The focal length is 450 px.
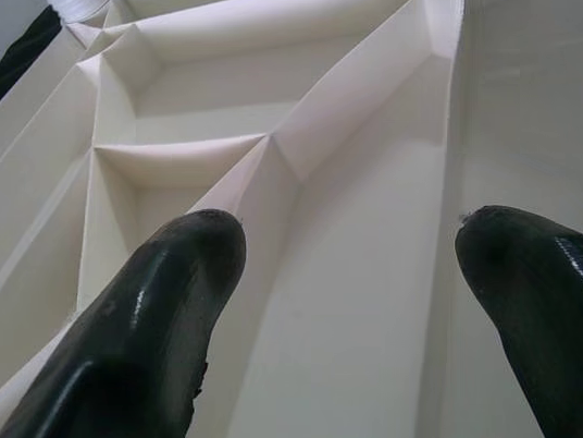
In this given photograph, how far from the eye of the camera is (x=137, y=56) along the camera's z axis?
0.26 metres

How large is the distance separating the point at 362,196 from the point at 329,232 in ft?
0.06

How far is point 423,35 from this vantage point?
0.18m

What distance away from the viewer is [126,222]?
0.667 ft

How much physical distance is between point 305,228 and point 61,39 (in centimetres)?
22.3

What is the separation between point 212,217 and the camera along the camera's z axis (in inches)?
3.71

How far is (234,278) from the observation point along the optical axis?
0.10m

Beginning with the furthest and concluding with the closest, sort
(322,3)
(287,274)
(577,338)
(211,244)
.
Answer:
(322,3) > (287,274) > (211,244) > (577,338)

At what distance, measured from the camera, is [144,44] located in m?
0.26

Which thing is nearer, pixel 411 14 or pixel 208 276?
pixel 208 276

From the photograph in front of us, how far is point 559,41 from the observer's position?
6.33 inches

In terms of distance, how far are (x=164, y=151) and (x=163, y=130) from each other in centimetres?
5.0

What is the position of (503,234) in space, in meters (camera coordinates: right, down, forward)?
(0.039, 0.003, 0.080)

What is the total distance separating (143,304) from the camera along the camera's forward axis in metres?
0.06

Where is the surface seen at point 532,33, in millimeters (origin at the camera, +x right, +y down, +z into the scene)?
(97, -74, 170)

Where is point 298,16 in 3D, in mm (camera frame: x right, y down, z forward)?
(3, -101, 219)

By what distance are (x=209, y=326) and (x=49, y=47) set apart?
0.26 metres

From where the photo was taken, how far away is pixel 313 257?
0.501 ft

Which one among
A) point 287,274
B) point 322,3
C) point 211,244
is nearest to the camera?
point 211,244

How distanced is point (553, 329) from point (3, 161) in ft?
0.84

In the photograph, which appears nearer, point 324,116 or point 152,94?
point 324,116

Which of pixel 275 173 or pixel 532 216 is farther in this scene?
pixel 275 173

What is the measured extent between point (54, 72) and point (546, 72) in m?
0.26
